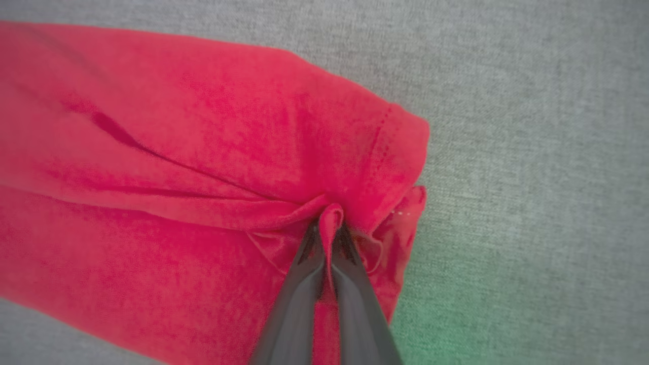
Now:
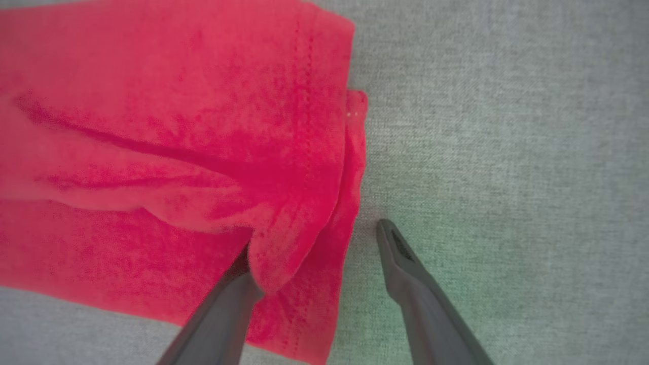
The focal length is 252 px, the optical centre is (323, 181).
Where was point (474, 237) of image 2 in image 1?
[530, 321]
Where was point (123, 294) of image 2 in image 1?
[149, 333]
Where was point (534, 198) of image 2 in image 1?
[590, 288]
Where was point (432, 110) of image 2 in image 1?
[498, 187]
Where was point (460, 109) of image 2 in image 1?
[526, 190]
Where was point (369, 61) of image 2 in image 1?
[441, 131]
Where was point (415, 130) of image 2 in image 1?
[480, 204]
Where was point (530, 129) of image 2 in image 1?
[591, 218]
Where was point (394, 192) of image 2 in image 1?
[453, 264]
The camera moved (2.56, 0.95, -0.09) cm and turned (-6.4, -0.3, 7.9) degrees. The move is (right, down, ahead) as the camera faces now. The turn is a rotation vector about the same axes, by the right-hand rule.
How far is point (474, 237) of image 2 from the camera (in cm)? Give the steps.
In image 1: (530, 321)
Lens distortion: small
Corrected for the turn = (530, 321) rotated by (6.4, 0.3, -7.9) degrees = (537, 259)
Disparity in x = 537 − 474 = 63 px
Pixels from centre = 537 − 323 = 214 px
Depth = (focal length × move right − pixels from centre × move ahead) / disparity = (252 × 2.56 − 214 × (-0.09)) / 63 = (645.12 − (-19.26)) / 63 = 664.38 / 63 = 10.5 cm
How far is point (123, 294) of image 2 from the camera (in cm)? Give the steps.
In image 1: (149, 333)
Lens distortion: small
Corrected for the turn = (149, 333) rotated by (6.4, 0.3, -7.9) degrees = (181, 317)
Disparity in x = 181 − 123 = 58 px
Pixels from centre = 181 − 323 = -142 px
Depth = (focal length × move right − pixels from centre × move ahead) / disparity = (252 × 2.56 − (-142) × (-0.09)) / 58 = (645.12 − 12.78) / 58 = 632.34 / 58 = 10.9 cm
